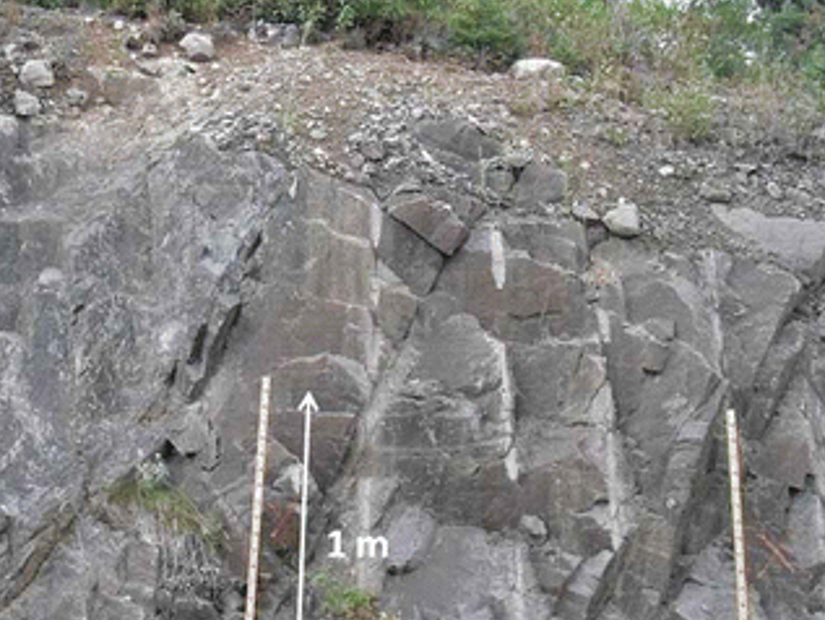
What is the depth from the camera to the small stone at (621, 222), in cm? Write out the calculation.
Opposite edges: (601, 221), (641, 221)
Real size parallel to the image plane ≈ 27.3 cm
Apparent size = 641 - 601 = 40 px
Focal length ≈ 1280 px
Distance from the camera = focal length · real size / apparent size = 1280 · 27.3 / 40 = 873.6 cm
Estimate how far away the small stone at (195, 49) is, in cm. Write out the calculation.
Opposite edges: (178, 46), (214, 46)
Real size parallel to the image plane ≈ 28.0 cm
Apparent size = 214 - 178 = 36 px
Distance from the camera = focal length · real size / apparent size = 1280 · 28.0 / 36 = 995.6 cm
